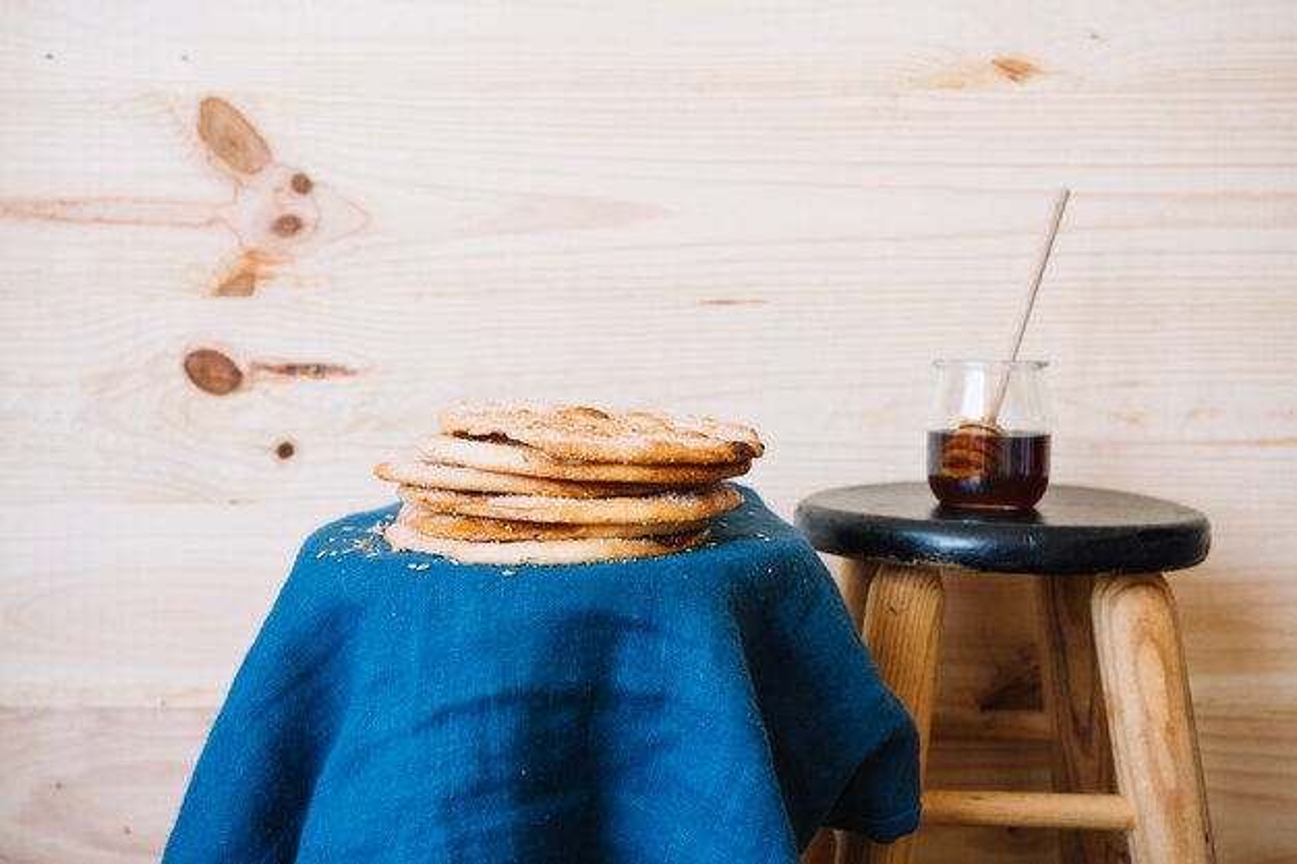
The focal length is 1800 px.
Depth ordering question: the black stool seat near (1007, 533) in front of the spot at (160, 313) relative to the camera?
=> Yes.
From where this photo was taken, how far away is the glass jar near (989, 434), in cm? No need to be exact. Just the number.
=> 121
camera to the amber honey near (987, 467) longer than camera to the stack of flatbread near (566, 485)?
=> Yes.
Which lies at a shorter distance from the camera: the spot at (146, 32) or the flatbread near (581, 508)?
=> flatbread near (581, 508)
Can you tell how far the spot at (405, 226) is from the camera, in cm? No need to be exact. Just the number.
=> 142
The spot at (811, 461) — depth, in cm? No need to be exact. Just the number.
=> 144
